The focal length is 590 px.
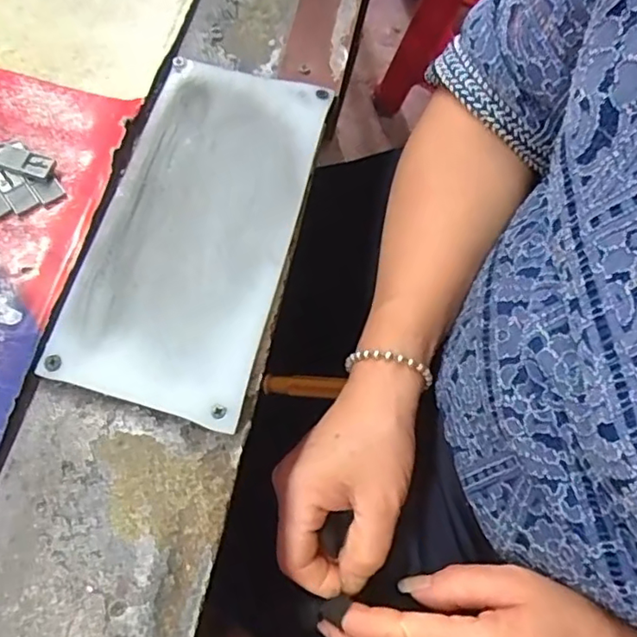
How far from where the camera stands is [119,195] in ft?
0.97

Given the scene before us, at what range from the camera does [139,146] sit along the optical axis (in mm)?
311

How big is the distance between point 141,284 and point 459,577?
227 millimetres

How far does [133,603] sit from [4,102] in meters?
0.27

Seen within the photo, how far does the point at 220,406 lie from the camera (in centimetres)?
26.6

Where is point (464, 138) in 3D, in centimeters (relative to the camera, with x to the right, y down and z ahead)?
(8.9, -11.1, 36.9)

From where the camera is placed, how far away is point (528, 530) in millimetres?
318

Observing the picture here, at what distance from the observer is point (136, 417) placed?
267 millimetres

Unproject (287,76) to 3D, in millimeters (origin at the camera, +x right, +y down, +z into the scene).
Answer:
(-18, -143, 347)

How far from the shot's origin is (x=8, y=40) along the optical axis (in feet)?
1.10

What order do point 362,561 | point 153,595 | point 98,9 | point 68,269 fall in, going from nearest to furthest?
1. point 153,595
2. point 68,269
3. point 362,561
4. point 98,9

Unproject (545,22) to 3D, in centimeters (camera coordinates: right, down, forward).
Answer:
(11.7, -15.4, 31.4)

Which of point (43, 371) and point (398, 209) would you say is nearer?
point (43, 371)

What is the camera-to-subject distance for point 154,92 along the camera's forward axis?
32.6 cm

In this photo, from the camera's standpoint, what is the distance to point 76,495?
0.25m

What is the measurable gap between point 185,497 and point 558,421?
17.9 cm

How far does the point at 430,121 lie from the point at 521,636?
295mm

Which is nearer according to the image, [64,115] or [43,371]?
[43,371]

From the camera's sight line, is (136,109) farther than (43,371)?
Yes

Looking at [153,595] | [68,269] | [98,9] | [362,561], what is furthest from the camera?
[98,9]

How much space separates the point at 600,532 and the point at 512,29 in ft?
0.87

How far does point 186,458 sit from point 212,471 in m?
0.01

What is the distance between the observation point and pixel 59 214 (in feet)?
0.97
